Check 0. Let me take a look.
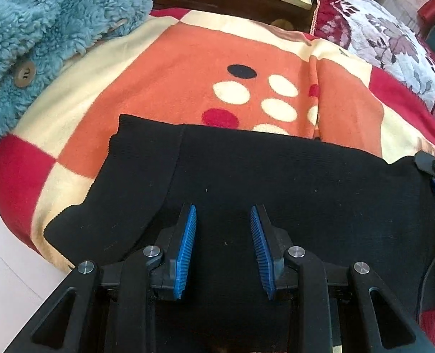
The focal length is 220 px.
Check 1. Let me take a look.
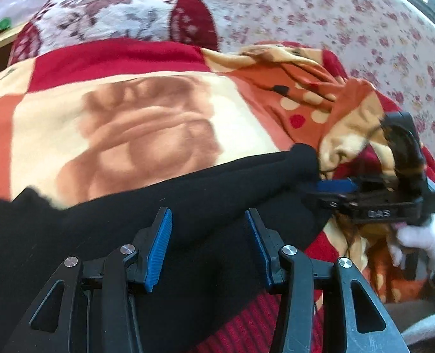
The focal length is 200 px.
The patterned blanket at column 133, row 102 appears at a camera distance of 0.19 m.
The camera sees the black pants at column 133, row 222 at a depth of 0.12 m.
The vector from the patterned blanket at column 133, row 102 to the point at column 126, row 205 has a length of 0.13 m.
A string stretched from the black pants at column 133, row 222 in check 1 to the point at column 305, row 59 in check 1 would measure 0.38 m.
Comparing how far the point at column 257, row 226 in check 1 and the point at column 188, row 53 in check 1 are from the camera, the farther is the point at column 188, row 53 in check 1.
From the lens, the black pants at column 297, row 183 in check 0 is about 0.14 m away.
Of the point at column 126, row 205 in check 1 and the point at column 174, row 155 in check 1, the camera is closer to the point at column 126, row 205 in check 1.
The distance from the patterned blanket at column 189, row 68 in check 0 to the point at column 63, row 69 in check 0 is 0.14 m.
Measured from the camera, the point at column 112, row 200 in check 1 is 0.12 m away.
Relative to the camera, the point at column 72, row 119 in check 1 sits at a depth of 0.15 m.
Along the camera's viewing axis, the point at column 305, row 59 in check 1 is 0.30 m out.
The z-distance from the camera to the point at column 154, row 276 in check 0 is 0.07 m.
